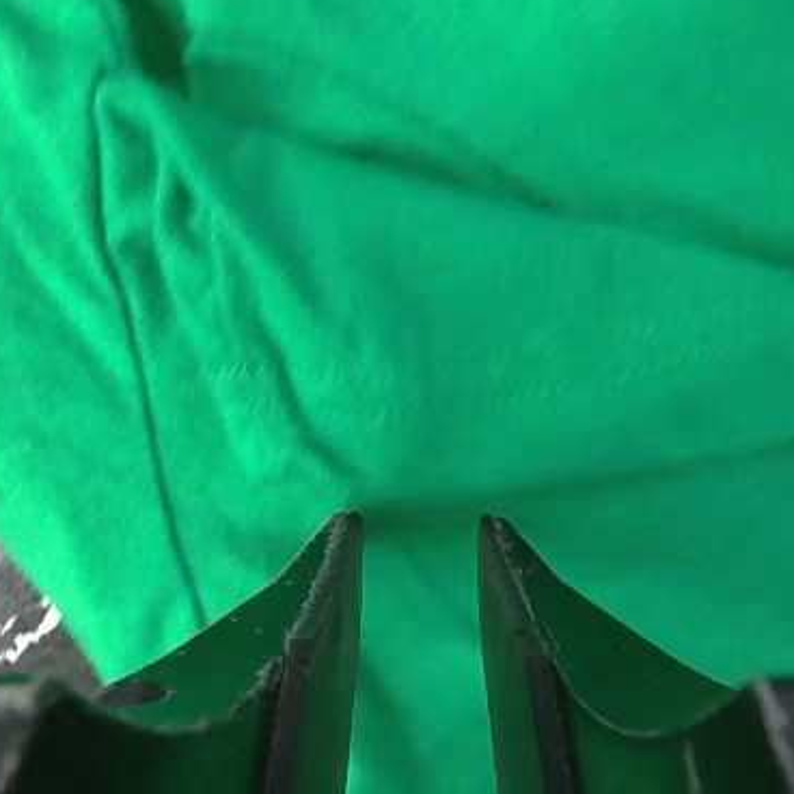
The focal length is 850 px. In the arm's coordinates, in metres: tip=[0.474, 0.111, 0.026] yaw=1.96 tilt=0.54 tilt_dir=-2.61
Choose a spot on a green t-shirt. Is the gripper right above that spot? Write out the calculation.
Green t-shirt: pixel (656, 229)
Where the gripper would land: (418, 528)
Error right in the image: about 0.039 m
Error up in the image: about 0.052 m
Image right, in the arm's axes = (cos(yaw), sin(yaw)) = (cos(1.96), sin(1.96)) = (-0.379, 0.925)
Image up, in the arm's axes = (-sin(yaw), cos(yaw)) = (-0.925, -0.379)
Move = error right * image right + error up * image up = 0.039 * (-0.379, 0.925) + 0.052 * (-0.925, -0.379) = (-0.063, 0.016) m
Target = tip + move = (0.474, 0.111) + (-0.063, 0.016) = (0.411, 0.127) m
Length of the move = sqrt((-0.063)^2 + 0.016^2) = 0.065 m
Lined up (within 0.02 m)? 0.065 >= 0.02, so no
